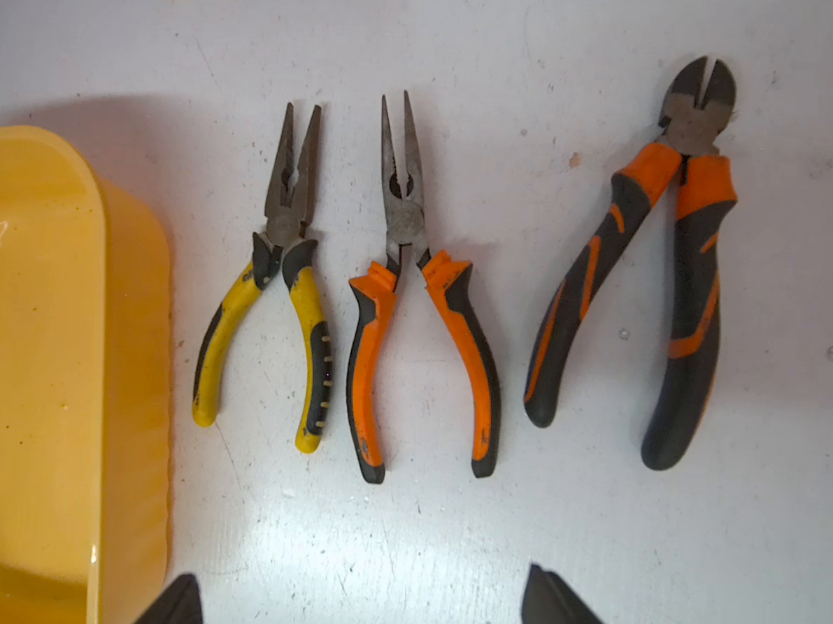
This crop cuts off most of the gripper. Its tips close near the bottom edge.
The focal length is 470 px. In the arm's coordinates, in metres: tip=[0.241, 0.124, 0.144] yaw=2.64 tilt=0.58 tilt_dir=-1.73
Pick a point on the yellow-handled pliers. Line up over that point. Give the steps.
Yellow-handled pliers: at (283, 252)
Spot straight below the gripper: (438, 466)
Offset right in the picture: about -0.077 m
Offset up in the picture: about 0.098 m
Picture right, in the arm's axes = (cos(yaw), sin(yaw)) = (cos(2.64), sin(2.64)) = (-0.877, 0.481)
Picture up, in the arm's axes = (-sin(yaw), cos(yaw)) = (-0.481, -0.877)
Move = offset right * picture right + offset up * picture up = -0.077 * (-0.877, 0.481) + 0.098 * (-0.481, -0.877) = (0.020, -0.123) m
Target = tip + move = (0.241, 0.124) + (0.020, -0.123) = (0.261, 0.001) m
Distance to move = sqrt(0.020^2 + (-0.123)^2) = 0.125 m
Lined up to begin with (within 0.02 m)? 0.125 >= 0.02, so no
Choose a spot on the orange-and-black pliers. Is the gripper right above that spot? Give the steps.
Orange-and-black pliers: at (684, 156)
Spot straight below the gripper: (438, 466)
Offset right in the picture: about 0.105 m
Offset up in the picture: about 0.128 m
Picture right, in the arm's axes = (cos(yaw), sin(yaw)) = (cos(2.64), sin(2.64)) = (-0.877, 0.481)
Picture up, in the arm's axes = (-sin(yaw), cos(yaw)) = (-0.481, -0.877)
Move = offset right * picture right + offset up * picture up = 0.105 * (-0.877, 0.481) + 0.128 * (-0.481, -0.877) = (-0.154, -0.062) m
Target = tip + move = (0.241, 0.124) + (-0.154, -0.062) = (0.087, 0.062) m
Distance to move = sqrt((-0.154)^2 + (-0.062)^2) = 0.166 m
Lined up (within 0.02 m)? 0.166 >= 0.02, so no
